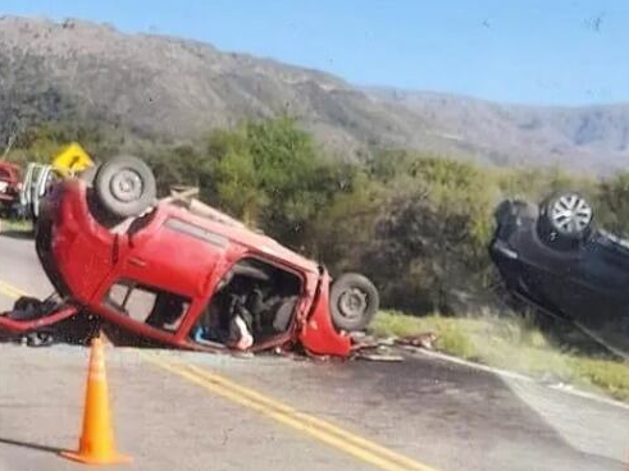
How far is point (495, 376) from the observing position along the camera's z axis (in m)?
14.2

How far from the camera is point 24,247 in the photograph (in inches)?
1203

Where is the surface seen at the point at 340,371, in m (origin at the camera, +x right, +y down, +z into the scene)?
(0.25, 1.34, 13.63)

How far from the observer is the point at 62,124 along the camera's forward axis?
65826mm

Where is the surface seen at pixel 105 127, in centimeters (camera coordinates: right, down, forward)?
(-1068, -554, 7028)

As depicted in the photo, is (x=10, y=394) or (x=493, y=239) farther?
(x=493, y=239)

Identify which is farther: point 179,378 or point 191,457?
point 179,378

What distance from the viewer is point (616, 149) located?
21.4 m

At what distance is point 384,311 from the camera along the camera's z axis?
2264cm

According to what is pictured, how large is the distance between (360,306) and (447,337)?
228 centimetres

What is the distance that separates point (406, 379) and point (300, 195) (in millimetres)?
20757

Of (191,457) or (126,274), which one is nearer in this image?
(191,457)

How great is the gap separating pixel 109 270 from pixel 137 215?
63 cm

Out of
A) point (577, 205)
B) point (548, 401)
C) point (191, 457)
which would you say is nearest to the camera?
point (191, 457)

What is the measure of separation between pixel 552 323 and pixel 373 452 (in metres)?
10.5

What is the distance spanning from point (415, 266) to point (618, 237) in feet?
18.4

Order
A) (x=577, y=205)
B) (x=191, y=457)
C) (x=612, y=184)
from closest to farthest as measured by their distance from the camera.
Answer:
(x=191, y=457)
(x=577, y=205)
(x=612, y=184)

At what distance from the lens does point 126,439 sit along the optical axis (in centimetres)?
943

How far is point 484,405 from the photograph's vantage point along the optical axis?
12.2m

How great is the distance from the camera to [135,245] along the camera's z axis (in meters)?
13.2

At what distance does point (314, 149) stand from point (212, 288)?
2365cm

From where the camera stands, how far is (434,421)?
36.6ft

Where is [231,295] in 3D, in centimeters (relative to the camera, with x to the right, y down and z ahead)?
(-86, 61, 1419)
